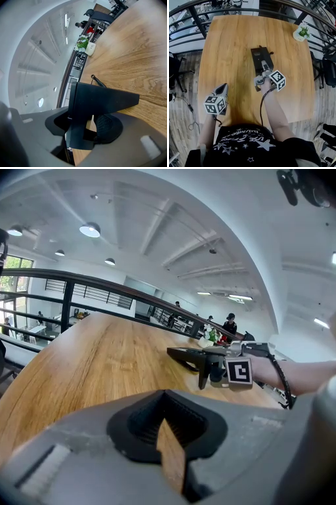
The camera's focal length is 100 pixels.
- Find the depth of the surface at <160, 352>. Use a full sentence.
- The distance from the camera to the surface at <160, 352> is 412 mm.
- Which has the lower depth value, the phone located at <192, 355> or the surface at <82, 312>? Use a full sentence.
- Of the surface at <82, 312> and the phone located at <192, 355>, the one nearer the lens is the phone located at <192, 355>.
- How far apart are the phone located at <192, 355> and the surface at <82, 312> in real space, point to point? Use a full sentence.
- The distance of the phone located at <192, 355> from the surface at <82, 312> is about 4893 mm.
- Checking: how far is the surface at <182, 384> from my camera right now? Use a full sentence.
- Seen from the camera, the surface at <182, 384> lies at a depth of 278 mm.
